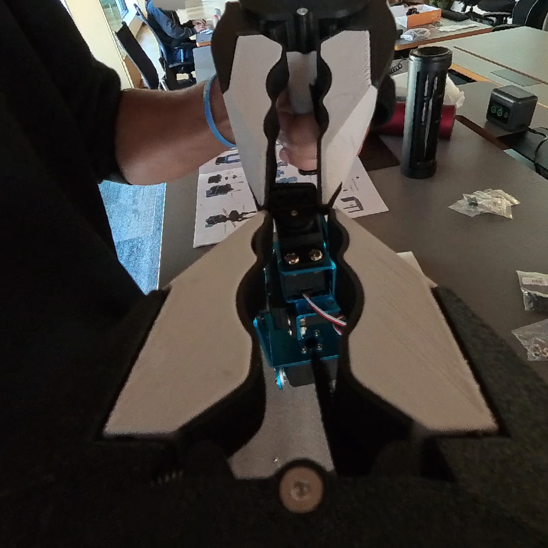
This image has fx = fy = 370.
What is the distance between the camera and the spot at pixel (11, 90), in cm?
=> About 24.3 centimetres.
Can you estimate how far the spot at pixel (11, 90) is from the spot at pixel (401, 101), in cm?
=> About 67.5 centimetres.
Is the spot at pixel (354, 421) at a shallower depth than the spot at pixel (401, 101)? True or false?
=> True.
please estimate depth for the spot at pixel (128, 394)
Report lengths in cm.
=> About 7.3 centimetres.
Of the spot at pixel (204, 119) and the spot at pixel (18, 277), which sits deeper in the scene?
=> The spot at pixel (204, 119).
